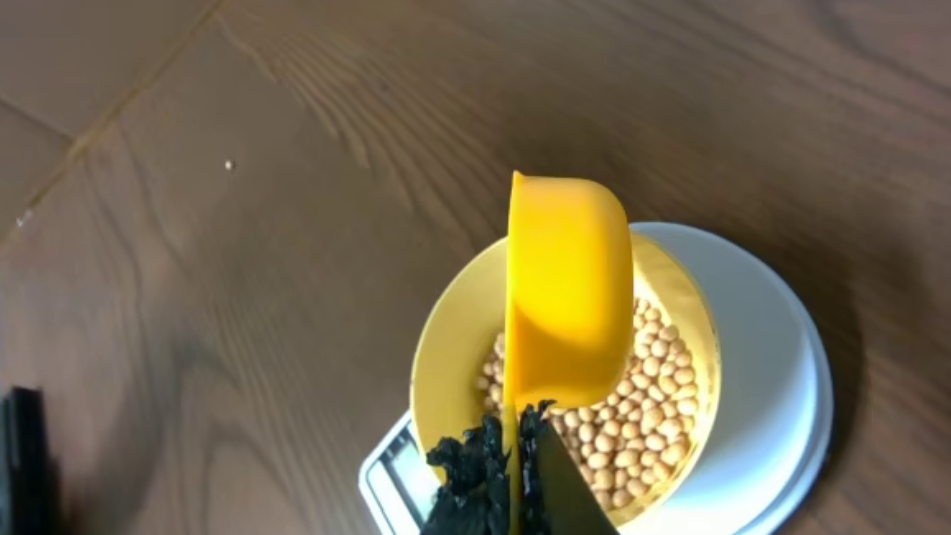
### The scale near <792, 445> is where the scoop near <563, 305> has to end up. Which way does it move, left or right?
Right

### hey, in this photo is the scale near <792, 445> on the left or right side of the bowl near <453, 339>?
Right

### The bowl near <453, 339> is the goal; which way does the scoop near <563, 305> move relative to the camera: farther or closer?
Farther

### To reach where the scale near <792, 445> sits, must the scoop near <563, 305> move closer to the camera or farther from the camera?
Farther

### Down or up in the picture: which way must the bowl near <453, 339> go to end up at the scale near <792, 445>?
Down

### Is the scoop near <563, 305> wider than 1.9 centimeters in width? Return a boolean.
True

